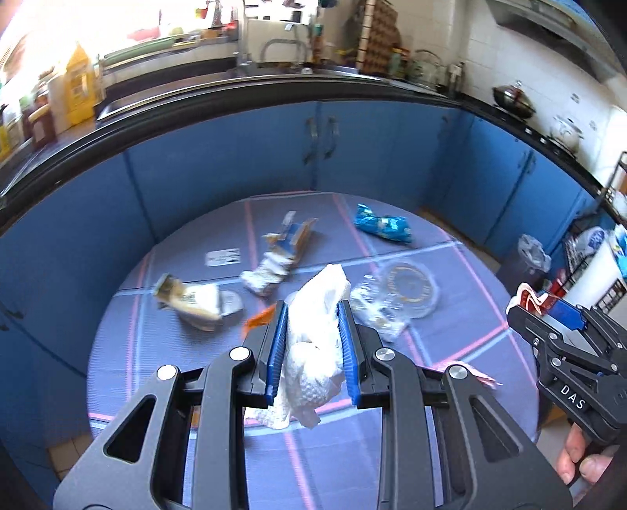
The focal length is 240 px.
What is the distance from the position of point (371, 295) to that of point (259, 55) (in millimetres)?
866

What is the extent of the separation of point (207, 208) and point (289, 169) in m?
0.191

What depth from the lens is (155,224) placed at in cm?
34.5

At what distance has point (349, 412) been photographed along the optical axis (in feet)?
0.615

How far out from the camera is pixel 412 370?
0.066 m

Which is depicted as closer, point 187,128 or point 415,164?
point 187,128

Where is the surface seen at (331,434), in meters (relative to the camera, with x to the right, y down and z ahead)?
(0.016, 0.163, 0.171)

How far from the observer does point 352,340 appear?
8.3cm

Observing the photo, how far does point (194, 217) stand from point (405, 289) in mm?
361

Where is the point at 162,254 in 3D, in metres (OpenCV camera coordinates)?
(-0.214, 0.003, 0.297)

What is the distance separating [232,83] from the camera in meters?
0.331

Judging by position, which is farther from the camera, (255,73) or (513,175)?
(513,175)

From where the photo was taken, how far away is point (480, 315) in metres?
0.266

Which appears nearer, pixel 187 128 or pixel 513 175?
pixel 187 128

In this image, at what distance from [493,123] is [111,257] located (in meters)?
1.582

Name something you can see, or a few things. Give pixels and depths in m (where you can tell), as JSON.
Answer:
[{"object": "round blue table", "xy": [116, 366]}, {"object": "crumpled white paper towel", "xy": [313, 345], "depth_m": 0.104}]

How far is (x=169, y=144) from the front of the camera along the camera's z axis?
0.285 metres

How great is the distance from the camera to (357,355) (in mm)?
74
